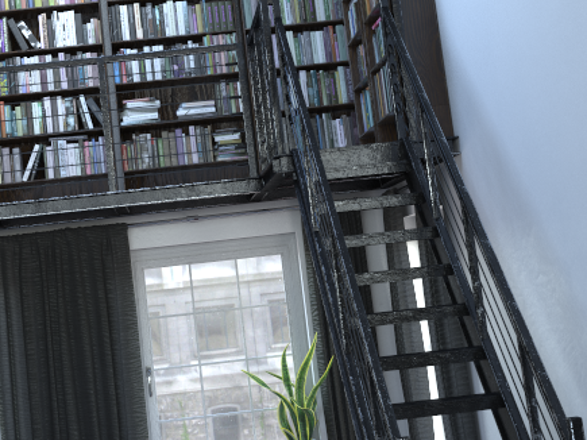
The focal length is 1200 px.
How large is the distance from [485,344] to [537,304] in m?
0.36

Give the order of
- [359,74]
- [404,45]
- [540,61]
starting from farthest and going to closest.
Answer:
[359,74] > [404,45] > [540,61]

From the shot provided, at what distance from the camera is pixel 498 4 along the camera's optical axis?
17.1 ft

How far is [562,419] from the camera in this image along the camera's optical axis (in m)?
4.16

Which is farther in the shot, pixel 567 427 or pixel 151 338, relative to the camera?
pixel 151 338

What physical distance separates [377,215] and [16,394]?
8.73 ft

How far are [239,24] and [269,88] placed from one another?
6.97 ft

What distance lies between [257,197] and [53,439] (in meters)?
2.04

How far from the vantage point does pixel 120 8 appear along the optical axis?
25.8 ft

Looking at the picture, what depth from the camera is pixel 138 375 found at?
26.0ft

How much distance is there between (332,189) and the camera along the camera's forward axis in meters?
8.15

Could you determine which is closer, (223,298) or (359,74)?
(359,74)

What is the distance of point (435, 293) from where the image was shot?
6.60m

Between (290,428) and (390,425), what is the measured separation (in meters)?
4.04

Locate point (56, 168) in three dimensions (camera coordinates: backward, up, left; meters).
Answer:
(-7.76, 0.34, 1.56)

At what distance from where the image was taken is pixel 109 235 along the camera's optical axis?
7937 millimetres

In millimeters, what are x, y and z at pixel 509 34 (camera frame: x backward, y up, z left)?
(-5104, 790, -917)

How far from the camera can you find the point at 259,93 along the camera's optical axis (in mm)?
7180

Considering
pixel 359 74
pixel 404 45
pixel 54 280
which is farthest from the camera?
pixel 54 280

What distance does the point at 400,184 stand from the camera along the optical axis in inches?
308

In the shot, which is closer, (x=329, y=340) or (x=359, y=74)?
(x=359, y=74)

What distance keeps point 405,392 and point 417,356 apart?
9.41 ft

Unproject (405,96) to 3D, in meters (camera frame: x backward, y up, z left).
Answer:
(-5.98, 0.62, -0.56)
